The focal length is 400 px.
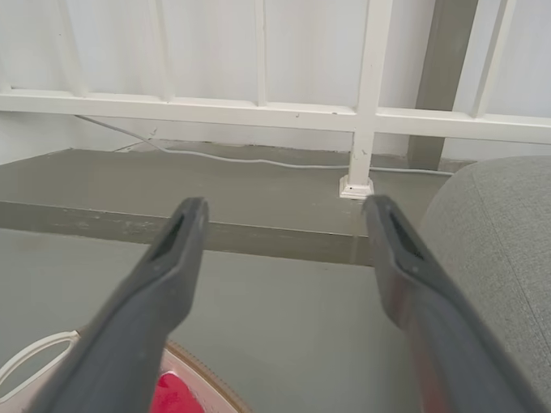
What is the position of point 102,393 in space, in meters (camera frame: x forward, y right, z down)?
(0.063, -0.027, 0.029)

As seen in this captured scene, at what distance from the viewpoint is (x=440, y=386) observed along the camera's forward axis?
6.7 centimetres

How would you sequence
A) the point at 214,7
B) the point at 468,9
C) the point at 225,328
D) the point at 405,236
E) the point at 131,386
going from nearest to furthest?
the point at 131,386
the point at 405,236
the point at 225,328
the point at 468,9
the point at 214,7

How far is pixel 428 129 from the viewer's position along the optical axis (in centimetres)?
74.0

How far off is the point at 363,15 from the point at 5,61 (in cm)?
80.8

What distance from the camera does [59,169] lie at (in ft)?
3.086

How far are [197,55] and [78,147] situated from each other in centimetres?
40.2

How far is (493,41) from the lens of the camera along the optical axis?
2.137 ft

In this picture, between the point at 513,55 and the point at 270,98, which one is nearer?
the point at 513,55

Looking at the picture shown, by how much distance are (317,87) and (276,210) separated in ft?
1.189

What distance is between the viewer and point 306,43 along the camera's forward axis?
919mm

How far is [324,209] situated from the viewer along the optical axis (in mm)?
805

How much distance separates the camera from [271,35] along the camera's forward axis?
0.918m

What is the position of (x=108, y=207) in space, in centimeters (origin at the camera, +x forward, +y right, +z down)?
(81.1, -34.1, 0.2)

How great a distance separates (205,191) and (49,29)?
517 millimetres

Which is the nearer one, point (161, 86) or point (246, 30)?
point (161, 86)

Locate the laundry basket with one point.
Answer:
(20, 372)

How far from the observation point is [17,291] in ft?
2.397
